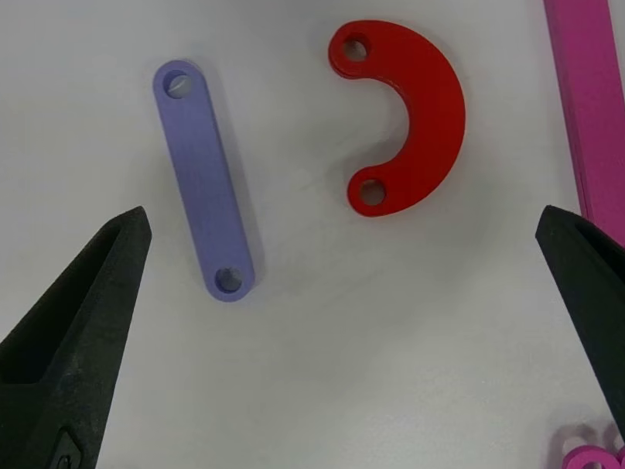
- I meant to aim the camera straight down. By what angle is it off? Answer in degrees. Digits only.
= 3
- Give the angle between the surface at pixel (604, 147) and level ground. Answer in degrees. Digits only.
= 1
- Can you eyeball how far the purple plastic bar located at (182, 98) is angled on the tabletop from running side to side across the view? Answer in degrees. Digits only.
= 76
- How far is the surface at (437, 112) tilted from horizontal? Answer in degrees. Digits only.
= 1
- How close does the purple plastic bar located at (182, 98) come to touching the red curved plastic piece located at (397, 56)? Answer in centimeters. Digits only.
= 3.9
